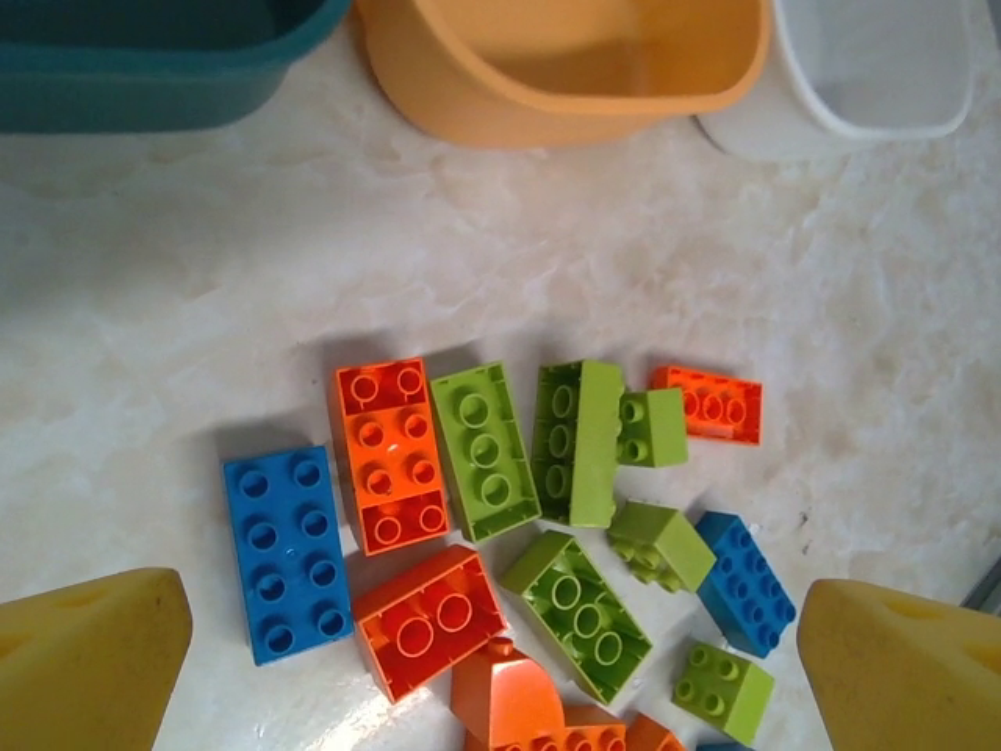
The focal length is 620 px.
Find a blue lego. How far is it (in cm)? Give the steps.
Pixel: (742, 593)
Endpoints: (698, 523), (774, 647)
Size in the image = sqrt((774 - 698)^2 + (647 - 523)^2) = 145 px
Real size ≈ 6.9 cm
Distance from the camera = focal length * real size / size in the image = 620 * 6.9 / 145 = 29.5 cm
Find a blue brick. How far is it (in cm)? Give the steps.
Pixel: (290, 559)
Endpoints: (273, 455), (304, 649)
Size in the image = sqrt((304 - 273)^2 + (649 - 455)^2) = 196 px
Real size ≈ 6.2 cm
Distance from the camera = focal length * real size / size in the image = 620 * 6.2 / 196 = 19.6 cm
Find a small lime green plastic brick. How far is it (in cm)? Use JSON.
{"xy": [659, 543], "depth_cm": 24.8}
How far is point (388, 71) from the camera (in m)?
0.22
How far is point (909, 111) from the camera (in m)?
0.34
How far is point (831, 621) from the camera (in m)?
0.09
